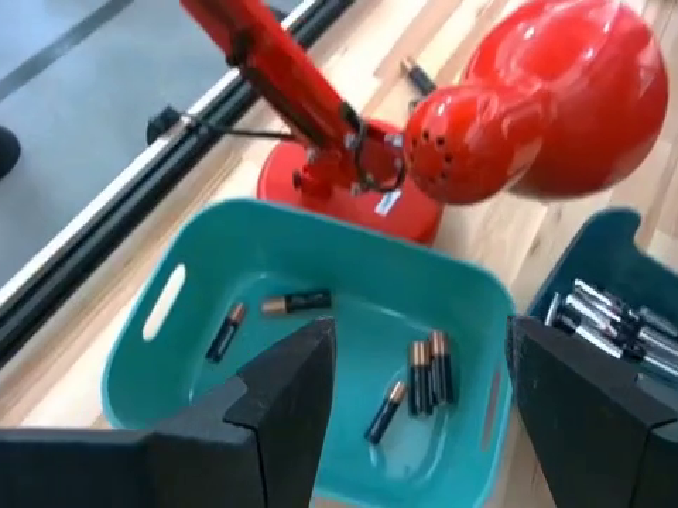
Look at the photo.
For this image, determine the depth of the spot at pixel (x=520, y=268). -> around 35.4 cm
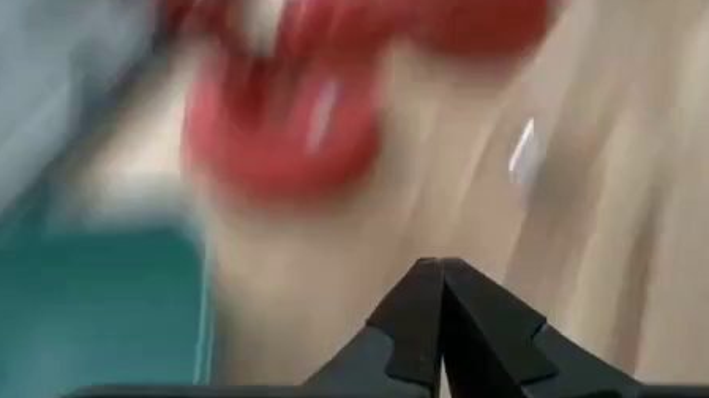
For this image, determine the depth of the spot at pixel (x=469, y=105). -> around 39.5 cm
